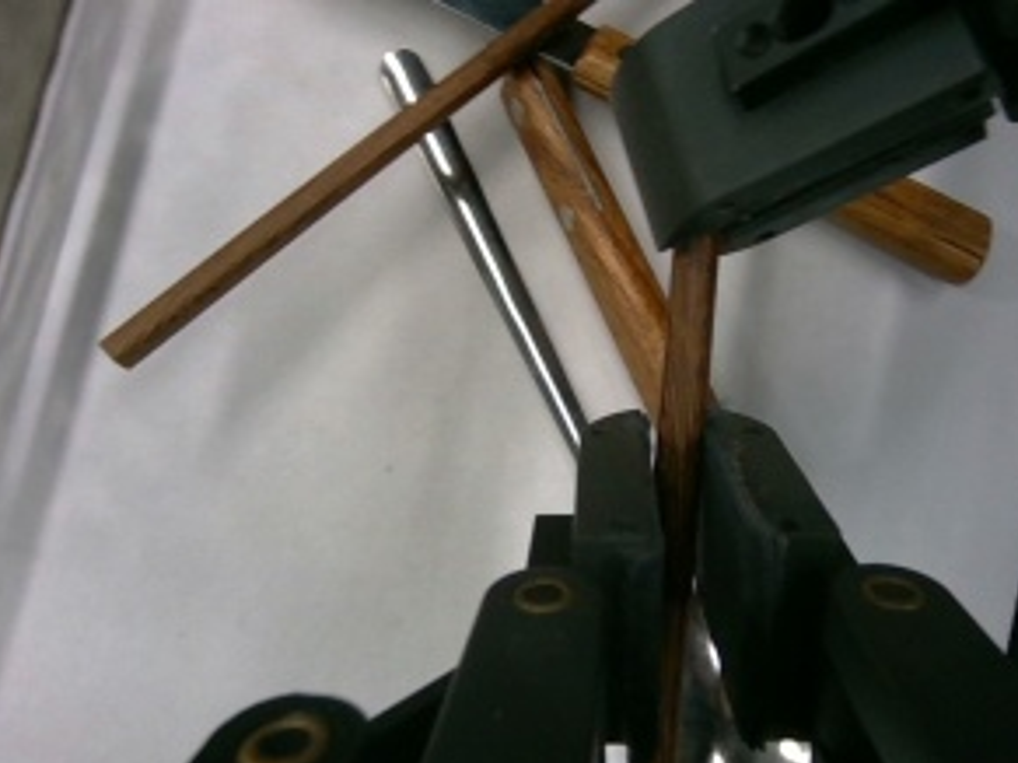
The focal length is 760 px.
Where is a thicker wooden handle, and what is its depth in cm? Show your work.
Pixel: (540, 106)
Opposite edges: (574, 247), (628, 222)
Size in pixels = sqrt((628 - 574)**2 + (247 - 222)**2) = 60 px
Physical size ~ 1.3 cm
Depth = focal length * physical size / size in pixels = 760 * 1.3 / 60 = 16.5 cm
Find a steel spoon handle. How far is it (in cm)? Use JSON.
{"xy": [404, 75], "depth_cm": 17.5}
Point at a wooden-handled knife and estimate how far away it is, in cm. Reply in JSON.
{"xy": [904, 218], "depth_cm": 16.2}
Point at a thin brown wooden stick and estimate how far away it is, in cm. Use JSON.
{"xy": [208, 281], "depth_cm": 14.1}
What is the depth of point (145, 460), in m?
0.17
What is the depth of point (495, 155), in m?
0.17
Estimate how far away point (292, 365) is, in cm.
17.0
